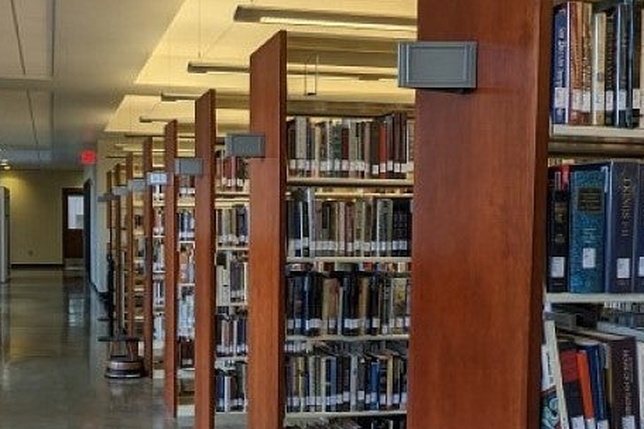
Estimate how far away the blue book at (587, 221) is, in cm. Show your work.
Endpoints: (588, 164), (585, 293)
Real size ≈ 29.8 cm
Apparent size = √((588 - 585)² + (293 - 164)²) = 129 px
Focal length ≈ 770 px
Distance from the camera = focal length · real size / apparent size = 770 · 29.8 / 129 = 177.9 cm
